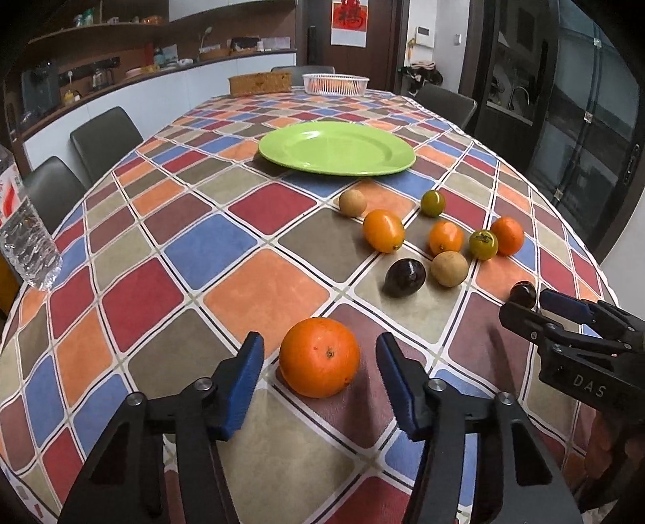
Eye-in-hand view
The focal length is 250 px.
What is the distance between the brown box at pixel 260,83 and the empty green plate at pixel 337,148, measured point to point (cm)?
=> Somewhere around 75.9 cm.
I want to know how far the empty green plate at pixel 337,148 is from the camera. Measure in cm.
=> Looks like 33.0 cm.
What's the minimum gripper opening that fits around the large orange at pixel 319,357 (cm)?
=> roughly 3.9 cm
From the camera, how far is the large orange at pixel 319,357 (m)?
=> I'd say 0.106 m.
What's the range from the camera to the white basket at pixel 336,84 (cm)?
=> 71.3 cm from the camera.
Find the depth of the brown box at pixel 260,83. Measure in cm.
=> The depth is 75.1 cm.
